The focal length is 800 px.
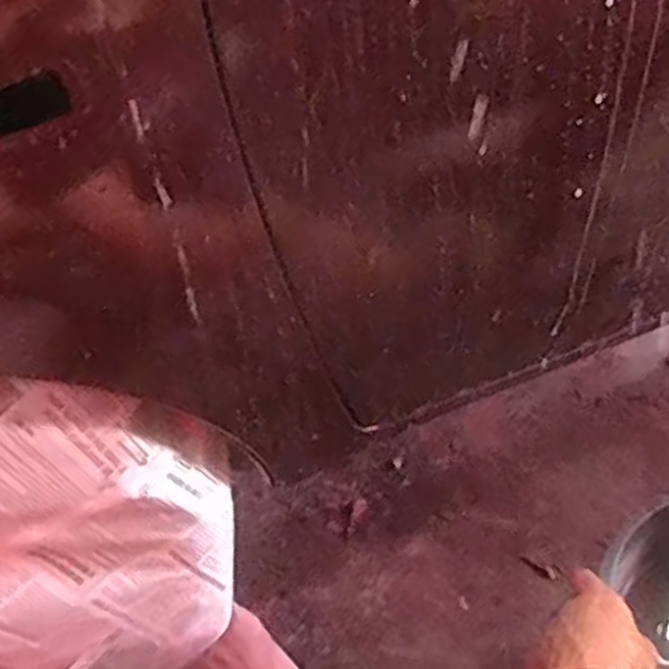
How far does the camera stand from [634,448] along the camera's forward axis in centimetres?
102.2

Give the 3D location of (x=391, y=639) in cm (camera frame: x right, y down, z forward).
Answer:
(6.3, 33.2, 88.4)

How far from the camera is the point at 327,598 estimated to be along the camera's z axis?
3.074 ft

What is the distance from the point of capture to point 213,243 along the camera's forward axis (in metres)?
0.494

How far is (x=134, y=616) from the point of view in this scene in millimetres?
742

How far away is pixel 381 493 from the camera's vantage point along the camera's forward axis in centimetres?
102.6

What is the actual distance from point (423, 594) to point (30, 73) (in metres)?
0.712

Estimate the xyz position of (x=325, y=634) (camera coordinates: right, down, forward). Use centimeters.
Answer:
(-0.8, 33.1, 90.1)

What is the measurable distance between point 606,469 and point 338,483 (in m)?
0.349

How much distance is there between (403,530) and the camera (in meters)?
0.981

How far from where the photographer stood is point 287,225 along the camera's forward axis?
507mm

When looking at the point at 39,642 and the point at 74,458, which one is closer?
the point at 74,458

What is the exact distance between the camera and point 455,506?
0.988m

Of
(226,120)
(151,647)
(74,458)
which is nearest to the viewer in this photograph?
(226,120)

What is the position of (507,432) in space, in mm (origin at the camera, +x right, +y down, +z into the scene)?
(234, 133, 1073)

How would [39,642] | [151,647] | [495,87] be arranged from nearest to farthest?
[495,87], [39,642], [151,647]

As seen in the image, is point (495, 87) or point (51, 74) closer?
point (51, 74)

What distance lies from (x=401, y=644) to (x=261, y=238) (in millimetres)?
558

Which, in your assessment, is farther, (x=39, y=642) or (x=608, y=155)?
(x=39, y=642)

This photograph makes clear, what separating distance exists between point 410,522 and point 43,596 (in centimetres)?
45.1

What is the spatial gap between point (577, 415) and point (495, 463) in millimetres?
145

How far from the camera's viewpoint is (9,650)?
69.6cm

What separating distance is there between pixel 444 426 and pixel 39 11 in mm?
810
